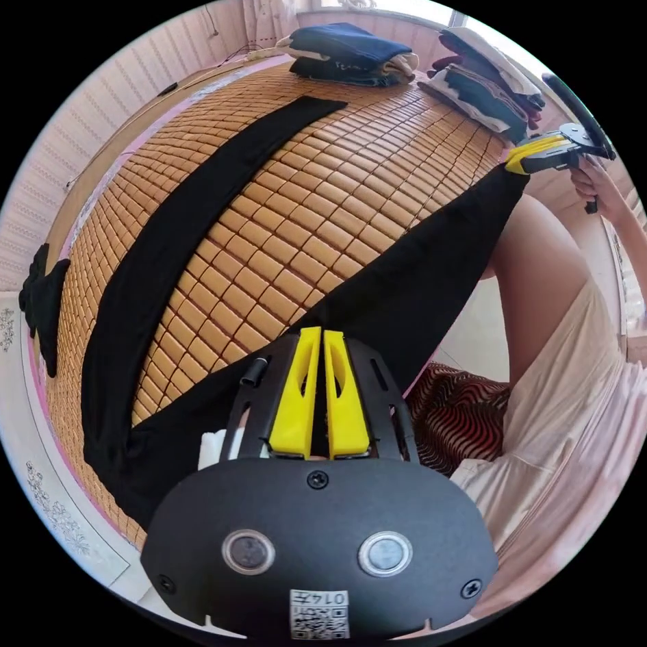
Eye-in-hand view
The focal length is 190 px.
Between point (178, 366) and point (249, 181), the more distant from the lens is point (249, 181).
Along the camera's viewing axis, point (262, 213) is 24.7 centimetres out.
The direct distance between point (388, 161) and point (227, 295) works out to 34.3 centimetres.
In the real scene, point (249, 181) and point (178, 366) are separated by 30.5 centimetres, point to point.
